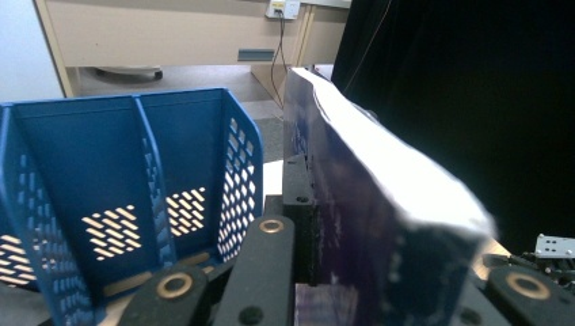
- What's the camera's distance to the spot at (208, 260)? Tell me briefly.
- Close to 0.44 m.
- Relative to the camera, is the spot at (399, 87) nearer than the spot at (182, 200)? Write 1 for yes and 0 for no.
- 0
- Camera distance of the spot at (44, 224)? Tell me briefly.
- Around 0.23 m.
- How far off is the spot at (437, 56) from whoever took this picture? Tell me briefly.
- The camera is 1.44 m from the spot at (437, 56).
- The spot at (471, 41) — depth? Tell me briefly.
- Estimated at 1.29 m.
- How far is the spot at (44, 224) to the spot at (285, 25)? Tell me briefly.
- Approximately 1.60 m.
- Are the camera and the spot at (285, 25) separated by more than 3 m? Write 1 for yes and 0 for no.
- 0
